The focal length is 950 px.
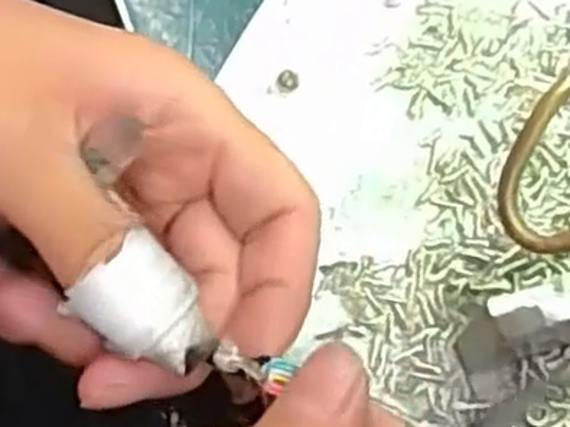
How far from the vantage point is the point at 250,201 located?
203mm

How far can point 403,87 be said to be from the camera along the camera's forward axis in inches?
10.69

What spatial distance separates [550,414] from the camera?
232 mm

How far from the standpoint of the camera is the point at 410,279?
0.823 ft

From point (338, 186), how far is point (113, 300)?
9.2 cm

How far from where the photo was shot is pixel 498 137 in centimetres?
26.6

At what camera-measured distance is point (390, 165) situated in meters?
0.264

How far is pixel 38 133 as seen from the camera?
180mm

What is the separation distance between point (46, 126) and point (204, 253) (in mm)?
47

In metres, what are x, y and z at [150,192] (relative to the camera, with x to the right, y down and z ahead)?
(-0.029, -0.004, 0.206)

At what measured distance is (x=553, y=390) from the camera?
0.234 m

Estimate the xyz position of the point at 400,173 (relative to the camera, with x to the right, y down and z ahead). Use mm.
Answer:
(31, -10, 263)

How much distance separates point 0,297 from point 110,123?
4.4 centimetres

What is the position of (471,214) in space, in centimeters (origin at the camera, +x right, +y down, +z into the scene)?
(4.9, 0.1, 25.7)

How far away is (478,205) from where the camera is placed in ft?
0.845

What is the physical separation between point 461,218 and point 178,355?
0.101 m
